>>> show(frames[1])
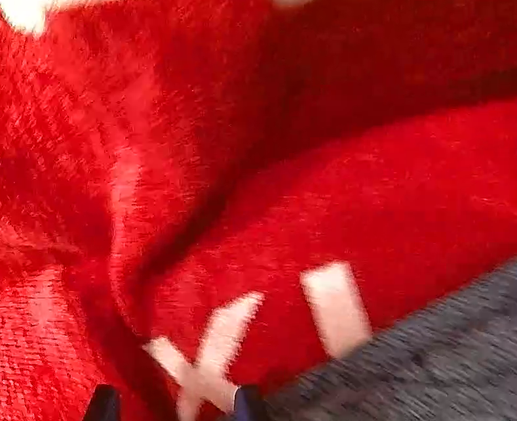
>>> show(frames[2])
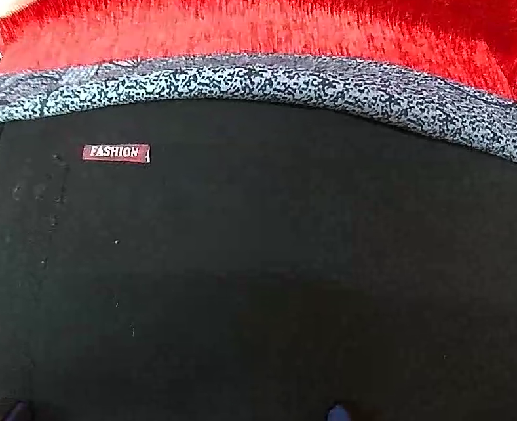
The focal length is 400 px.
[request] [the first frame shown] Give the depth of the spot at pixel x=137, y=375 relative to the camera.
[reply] The z-distance from the camera to the spot at pixel x=137, y=375 is 13.7 cm.
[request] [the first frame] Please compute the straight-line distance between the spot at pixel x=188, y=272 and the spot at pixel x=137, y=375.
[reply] The spot at pixel x=137, y=375 lies at a distance from the spot at pixel x=188, y=272 of about 4.4 cm.
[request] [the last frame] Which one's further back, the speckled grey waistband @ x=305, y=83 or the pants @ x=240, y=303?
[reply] Between the speckled grey waistband @ x=305, y=83 and the pants @ x=240, y=303, the greater distance from the camera belongs to the speckled grey waistband.
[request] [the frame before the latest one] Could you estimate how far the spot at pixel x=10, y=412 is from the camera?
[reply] From the look of it, the spot at pixel x=10, y=412 is 12.5 cm from the camera.
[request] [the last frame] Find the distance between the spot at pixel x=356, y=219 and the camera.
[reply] From the look of it, the spot at pixel x=356, y=219 is 17.2 cm from the camera.
